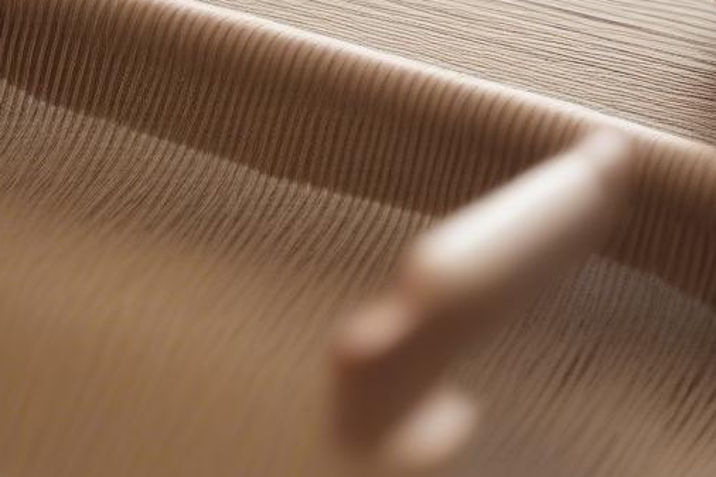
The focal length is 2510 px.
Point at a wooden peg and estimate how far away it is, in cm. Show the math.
Pixel: (473, 282)
Edge pixels: (337, 409), (627, 142)
Apparent size = √((627 - 337)² + (409 - 142)²) = 394 px
Real size ≈ 7.4 cm
Depth = focal length × real size / apparent size = 2510 × 7.4 / 394 = 47.1 cm
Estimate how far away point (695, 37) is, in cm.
66.2
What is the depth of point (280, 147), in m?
0.621
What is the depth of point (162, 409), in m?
0.576
